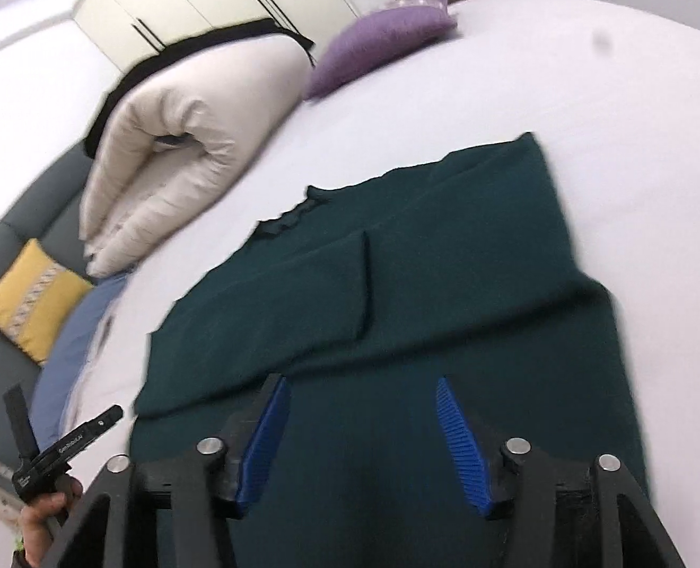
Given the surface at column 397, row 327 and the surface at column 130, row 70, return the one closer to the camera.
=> surface at column 397, row 327
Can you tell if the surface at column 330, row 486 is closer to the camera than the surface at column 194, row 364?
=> Yep.
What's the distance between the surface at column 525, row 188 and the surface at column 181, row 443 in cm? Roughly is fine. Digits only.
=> 35
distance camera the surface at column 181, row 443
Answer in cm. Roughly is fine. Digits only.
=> 25
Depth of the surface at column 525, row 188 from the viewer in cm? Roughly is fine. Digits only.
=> 19
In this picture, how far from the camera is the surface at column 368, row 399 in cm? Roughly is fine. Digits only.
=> 17
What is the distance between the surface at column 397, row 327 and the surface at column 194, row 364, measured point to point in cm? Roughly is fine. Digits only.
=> 23
